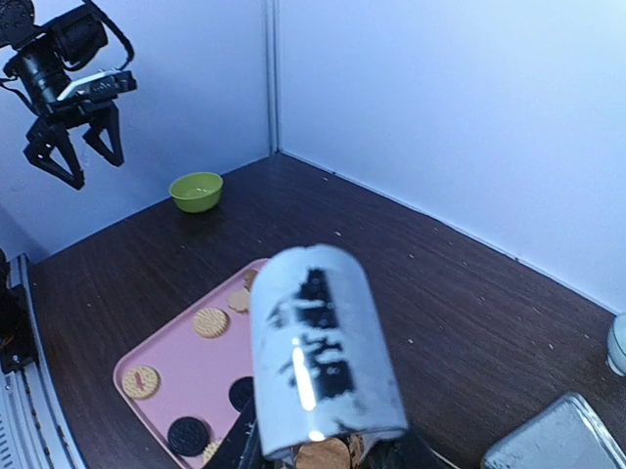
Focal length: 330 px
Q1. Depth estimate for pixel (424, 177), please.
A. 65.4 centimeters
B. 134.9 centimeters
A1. A

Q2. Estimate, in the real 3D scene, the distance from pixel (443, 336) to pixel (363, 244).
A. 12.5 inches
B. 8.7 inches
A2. B

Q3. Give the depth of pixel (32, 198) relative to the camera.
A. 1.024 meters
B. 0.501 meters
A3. B

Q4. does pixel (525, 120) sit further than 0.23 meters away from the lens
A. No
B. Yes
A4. B

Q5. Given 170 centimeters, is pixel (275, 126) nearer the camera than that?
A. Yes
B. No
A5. A

